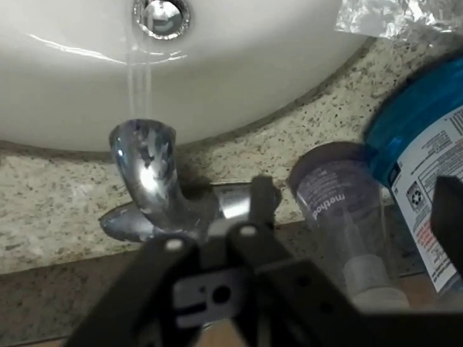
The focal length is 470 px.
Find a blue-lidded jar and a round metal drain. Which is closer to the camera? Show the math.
Blue-lidded jar: at (457, 126), depth ≈ 29.9 cm
Round metal drain: at (160, 6), depth ≈ 42.1 cm
Depths: 29.9 < 42.1
Closer to the camera: blue-lidded jar
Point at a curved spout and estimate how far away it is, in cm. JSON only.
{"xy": [144, 138], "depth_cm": 28.8}
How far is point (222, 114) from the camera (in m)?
0.39
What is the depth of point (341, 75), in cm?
35.2
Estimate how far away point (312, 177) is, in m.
0.38
